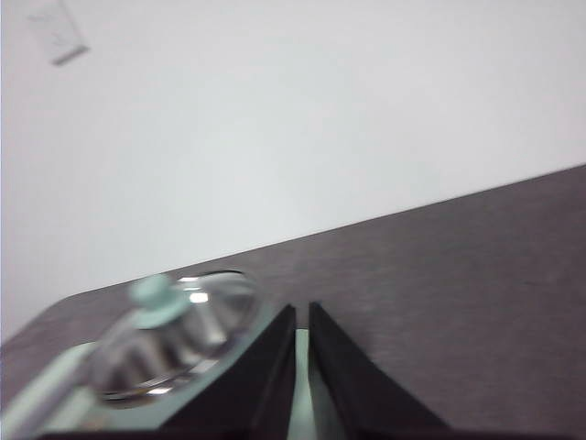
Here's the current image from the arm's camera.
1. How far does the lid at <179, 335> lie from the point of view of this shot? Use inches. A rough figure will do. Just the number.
13
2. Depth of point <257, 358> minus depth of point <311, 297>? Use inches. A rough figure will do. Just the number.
-20
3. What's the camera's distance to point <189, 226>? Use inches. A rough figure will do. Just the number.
35
